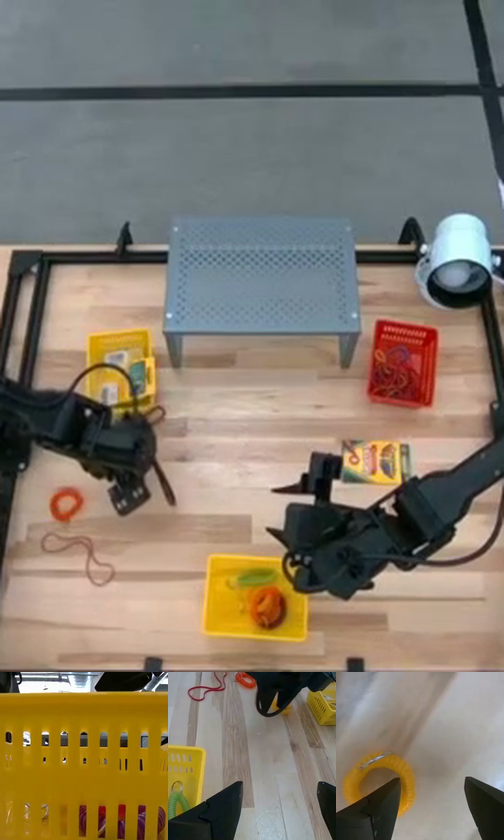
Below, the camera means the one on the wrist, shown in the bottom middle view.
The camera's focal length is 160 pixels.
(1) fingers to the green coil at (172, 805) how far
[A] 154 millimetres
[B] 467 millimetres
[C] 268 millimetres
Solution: A
